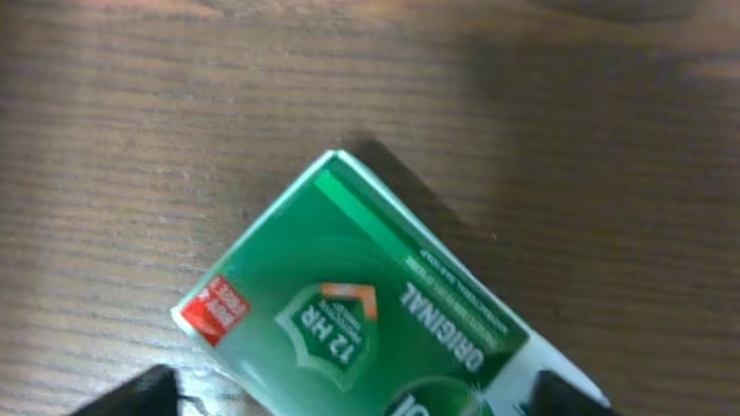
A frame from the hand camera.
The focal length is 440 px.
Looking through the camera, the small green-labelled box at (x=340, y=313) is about 95 millimetres away.
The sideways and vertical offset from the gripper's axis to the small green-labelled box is 2 millimetres left and 18 millimetres up.
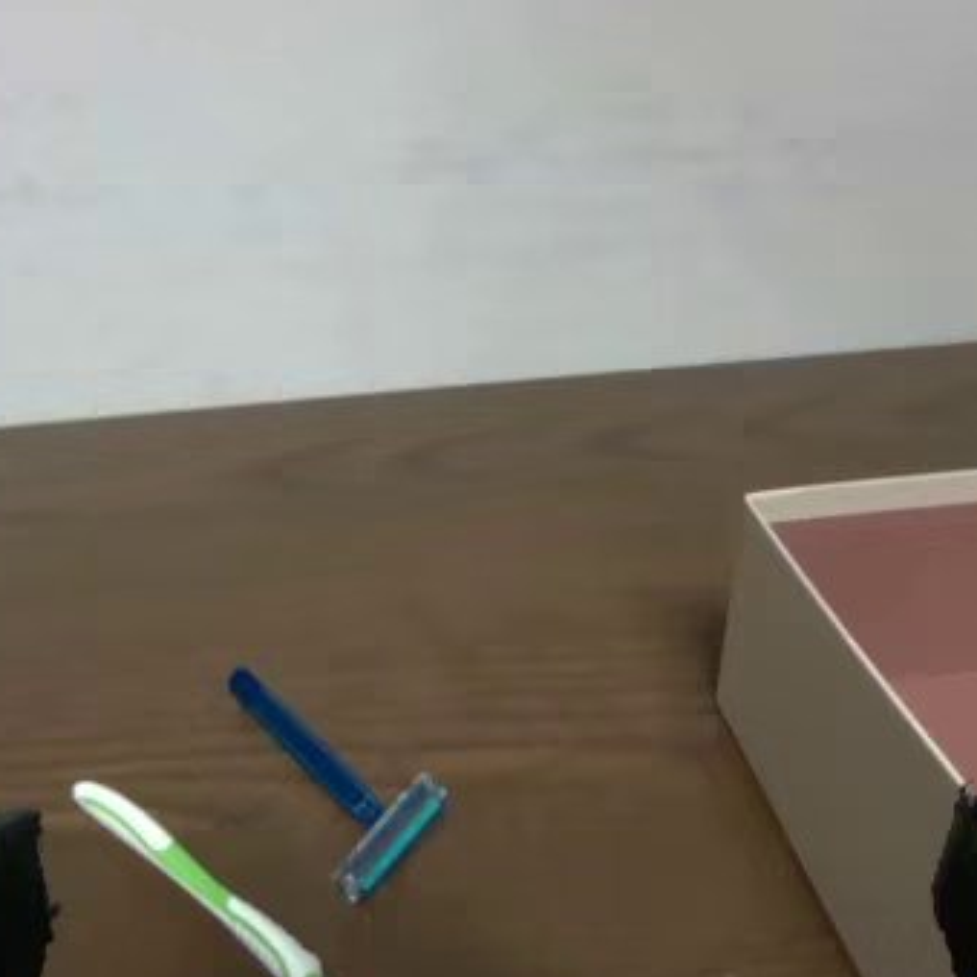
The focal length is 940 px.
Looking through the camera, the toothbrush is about 258 millimetres away.
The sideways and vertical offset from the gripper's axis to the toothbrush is 51 millimetres left and 151 millimetres down.
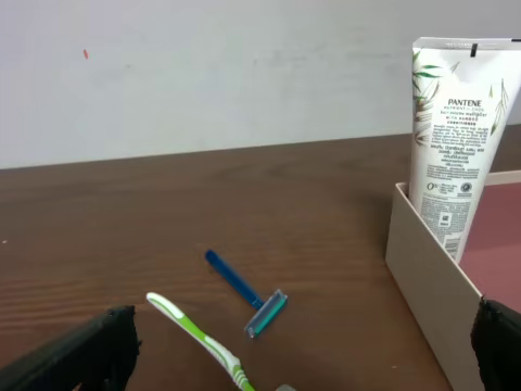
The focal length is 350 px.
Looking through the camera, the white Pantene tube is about 229 millimetres away.
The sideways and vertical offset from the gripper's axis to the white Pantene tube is 113 millimetres right and 45 millimetres up.
